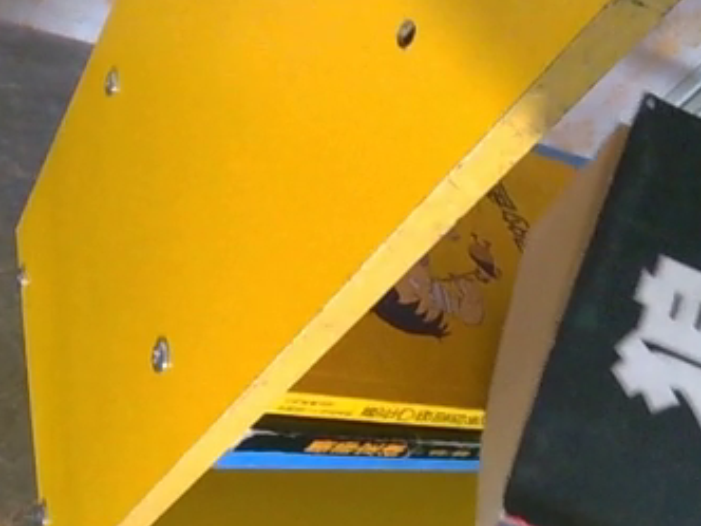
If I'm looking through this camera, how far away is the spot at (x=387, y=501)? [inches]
17.5 inches

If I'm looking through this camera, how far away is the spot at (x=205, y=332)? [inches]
9.5 inches

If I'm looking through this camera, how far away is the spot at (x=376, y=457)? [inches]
10.8 inches

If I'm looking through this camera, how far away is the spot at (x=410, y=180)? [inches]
6.9 inches

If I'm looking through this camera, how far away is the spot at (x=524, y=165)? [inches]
15.8 inches

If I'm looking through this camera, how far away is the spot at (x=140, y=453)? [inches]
10.5 inches

